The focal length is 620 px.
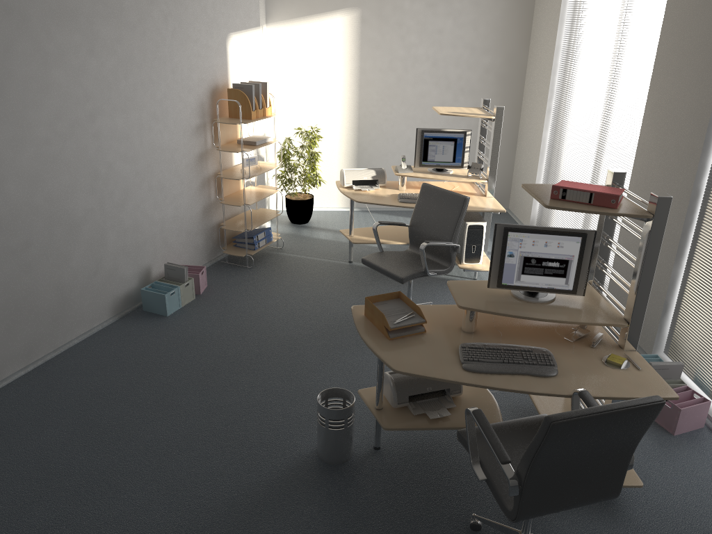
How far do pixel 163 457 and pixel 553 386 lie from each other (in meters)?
2.14

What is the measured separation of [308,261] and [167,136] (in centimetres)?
181

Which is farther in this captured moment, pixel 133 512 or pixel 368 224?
pixel 368 224

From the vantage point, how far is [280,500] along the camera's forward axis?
317cm

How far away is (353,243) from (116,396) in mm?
2655

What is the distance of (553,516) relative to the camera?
312 cm

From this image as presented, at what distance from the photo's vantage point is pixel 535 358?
3085mm

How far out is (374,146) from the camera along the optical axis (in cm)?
742

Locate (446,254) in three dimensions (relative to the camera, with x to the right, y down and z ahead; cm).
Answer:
(70, -10, 479)

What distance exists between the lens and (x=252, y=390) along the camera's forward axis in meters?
4.07

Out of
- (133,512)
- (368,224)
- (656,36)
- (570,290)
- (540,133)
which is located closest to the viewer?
(133,512)

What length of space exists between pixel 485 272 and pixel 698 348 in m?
2.21

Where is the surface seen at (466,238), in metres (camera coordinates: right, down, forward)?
(1.01, -0.27, 5.67)

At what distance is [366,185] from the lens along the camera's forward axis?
5998 millimetres

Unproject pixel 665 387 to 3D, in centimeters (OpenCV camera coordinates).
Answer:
(146, 57, 291)

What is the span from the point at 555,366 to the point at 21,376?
11.2 feet

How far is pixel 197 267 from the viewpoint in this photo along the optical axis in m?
5.47

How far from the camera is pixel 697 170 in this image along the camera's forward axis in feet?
13.1

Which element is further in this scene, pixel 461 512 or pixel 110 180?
pixel 110 180

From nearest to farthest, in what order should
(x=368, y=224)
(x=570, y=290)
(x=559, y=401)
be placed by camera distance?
(x=570, y=290)
(x=559, y=401)
(x=368, y=224)

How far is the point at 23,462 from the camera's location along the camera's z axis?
133 inches

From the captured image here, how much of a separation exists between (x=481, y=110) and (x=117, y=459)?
4275 millimetres

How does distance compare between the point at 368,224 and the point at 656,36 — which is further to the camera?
the point at 368,224
